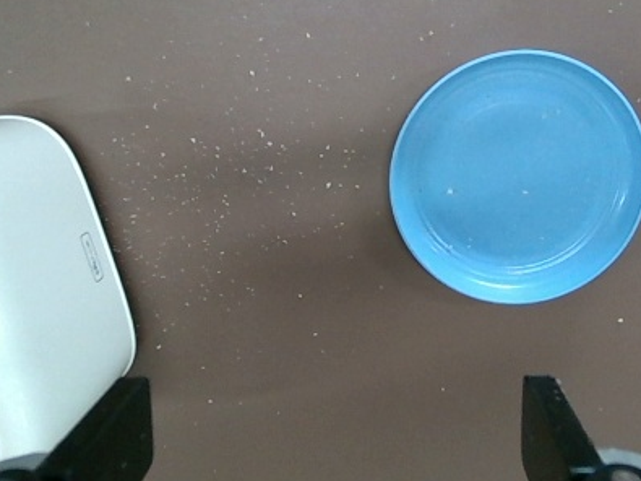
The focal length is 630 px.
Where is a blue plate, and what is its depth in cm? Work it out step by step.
Position in the image: (523, 160)
Endpoints: (520, 51), (520, 303)
Size in the image = 303 − 51 = 252 px
Actual size ≈ 19.7 cm
Distance = focal length × actual size ÷ size in the image = 630 × 19.7 ÷ 252 = 49.2 cm
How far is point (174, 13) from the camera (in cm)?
47.2
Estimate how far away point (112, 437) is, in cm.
12.8
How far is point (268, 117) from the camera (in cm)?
48.9
